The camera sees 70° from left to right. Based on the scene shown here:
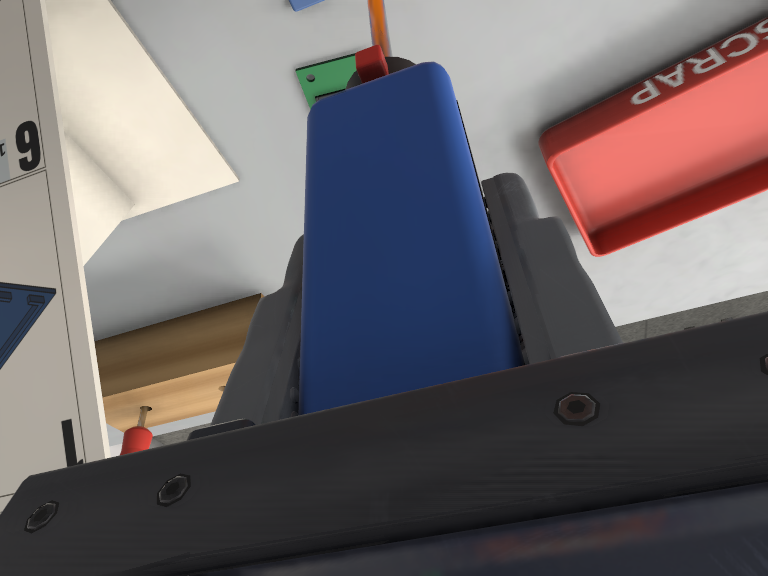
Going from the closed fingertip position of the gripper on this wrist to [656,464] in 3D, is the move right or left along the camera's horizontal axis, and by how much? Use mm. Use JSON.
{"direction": "right", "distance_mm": 17}

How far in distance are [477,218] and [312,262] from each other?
3.6 cm

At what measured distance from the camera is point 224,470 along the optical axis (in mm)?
70

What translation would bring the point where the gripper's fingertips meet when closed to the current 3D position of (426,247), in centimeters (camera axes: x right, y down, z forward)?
(0.0, 0.7, -4.6)

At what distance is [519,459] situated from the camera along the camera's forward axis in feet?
0.186

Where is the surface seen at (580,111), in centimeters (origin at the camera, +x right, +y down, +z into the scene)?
(13.7, -12.3, 38.3)

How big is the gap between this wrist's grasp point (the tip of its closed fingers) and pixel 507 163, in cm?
28.4

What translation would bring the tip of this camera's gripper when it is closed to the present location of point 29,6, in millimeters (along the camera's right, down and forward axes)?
(-169, -112, 95)

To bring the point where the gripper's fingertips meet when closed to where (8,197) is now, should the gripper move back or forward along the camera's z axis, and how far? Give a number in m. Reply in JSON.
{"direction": "forward", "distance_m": 0.086}

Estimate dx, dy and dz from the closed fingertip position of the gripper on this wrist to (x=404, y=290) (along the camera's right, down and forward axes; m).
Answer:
(-0.004, 0.016, -0.051)

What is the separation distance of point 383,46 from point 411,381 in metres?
0.144

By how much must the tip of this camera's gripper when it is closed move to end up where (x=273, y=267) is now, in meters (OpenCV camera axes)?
(-0.106, -0.003, 0.332)

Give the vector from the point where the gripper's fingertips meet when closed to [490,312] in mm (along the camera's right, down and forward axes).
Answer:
(10, 20, -59)

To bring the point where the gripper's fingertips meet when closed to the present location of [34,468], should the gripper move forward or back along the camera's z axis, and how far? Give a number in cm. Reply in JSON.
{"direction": "forward", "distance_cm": 6.8}

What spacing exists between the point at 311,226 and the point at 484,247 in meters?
0.041

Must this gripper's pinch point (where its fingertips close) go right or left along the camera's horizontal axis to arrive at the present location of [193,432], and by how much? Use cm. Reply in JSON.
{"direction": "left", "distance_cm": 4.1}

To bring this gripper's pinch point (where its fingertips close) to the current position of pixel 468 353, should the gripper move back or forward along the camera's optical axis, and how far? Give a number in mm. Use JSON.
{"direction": "back", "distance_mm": 63}

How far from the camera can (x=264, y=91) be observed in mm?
354

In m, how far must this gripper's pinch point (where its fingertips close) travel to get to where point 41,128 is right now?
0.188

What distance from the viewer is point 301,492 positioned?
63 millimetres
